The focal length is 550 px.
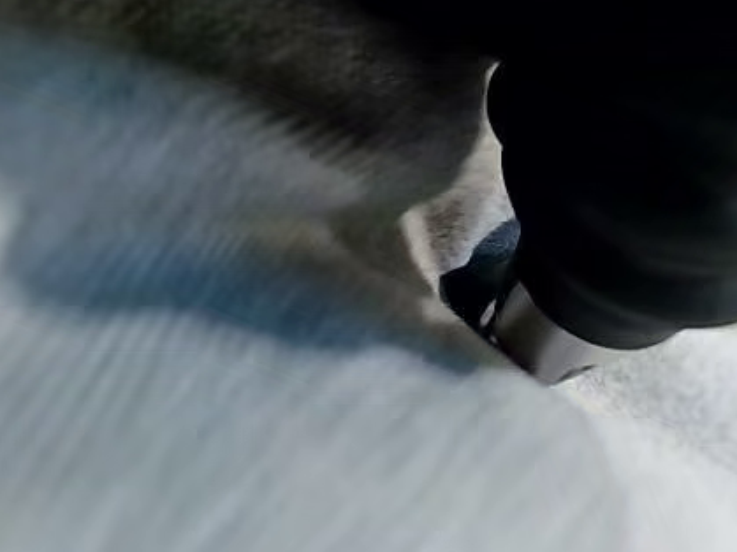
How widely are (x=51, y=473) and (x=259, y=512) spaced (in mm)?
33

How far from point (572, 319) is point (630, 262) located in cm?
1.8

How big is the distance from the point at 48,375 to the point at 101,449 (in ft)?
0.054

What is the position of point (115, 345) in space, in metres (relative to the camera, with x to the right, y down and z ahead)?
(-0.044, 0.013, 0.104)

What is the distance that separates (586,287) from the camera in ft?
0.242

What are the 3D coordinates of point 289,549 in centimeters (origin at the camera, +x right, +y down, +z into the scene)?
(-1.3, 4.5, 9.1)

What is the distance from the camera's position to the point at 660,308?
70 millimetres

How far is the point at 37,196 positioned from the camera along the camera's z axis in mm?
115

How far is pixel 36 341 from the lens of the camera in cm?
10.3

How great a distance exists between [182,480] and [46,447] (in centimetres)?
2.2

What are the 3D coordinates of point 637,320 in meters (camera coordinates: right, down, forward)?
(0.038, 0.006, 0.074)

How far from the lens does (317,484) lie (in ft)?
0.315

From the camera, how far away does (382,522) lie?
94 millimetres

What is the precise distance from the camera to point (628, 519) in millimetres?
97

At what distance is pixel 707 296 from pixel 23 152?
123 mm

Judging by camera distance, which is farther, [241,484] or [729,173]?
[241,484]

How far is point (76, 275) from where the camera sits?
0.359ft

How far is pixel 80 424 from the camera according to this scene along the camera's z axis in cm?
9.7

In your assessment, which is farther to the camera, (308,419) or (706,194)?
(308,419)

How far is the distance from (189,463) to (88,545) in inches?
0.69

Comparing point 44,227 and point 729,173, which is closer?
point 729,173
